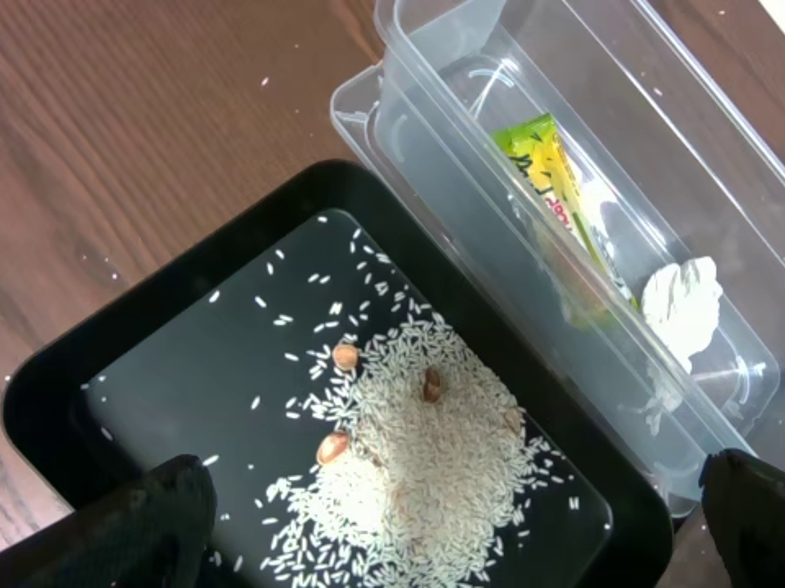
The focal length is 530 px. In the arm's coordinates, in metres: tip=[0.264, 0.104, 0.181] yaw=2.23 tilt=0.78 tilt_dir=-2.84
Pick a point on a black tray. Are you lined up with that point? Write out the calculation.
Black tray: at (172, 356)
Where the gripper would land, going straight down: (329, 456)
Error right in the image ≈ -0.080 m
Error up in the image ≈ 0.047 m
Image right, in the arm's axes = (cos(yaw), sin(yaw)) = (cos(2.23), sin(2.23)) = (-0.612, 0.790)
Image up, in the arm's axes = (-sin(yaw), cos(yaw)) = (-0.790, -0.612)
Move = error right · image right + error up · image up = -0.080 · (-0.612, 0.790) + 0.047 · (-0.790, -0.612) = (0.012, -0.092) m
New position = tip + move = (0.264, 0.104) + (0.012, -0.092) = (0.276, 0.012) m
Distance to move = √(0.012² + (-0.092)²) = 0.093 m
Lined up (within 0.02 m)? 0.093 ≥ 0.02, so no
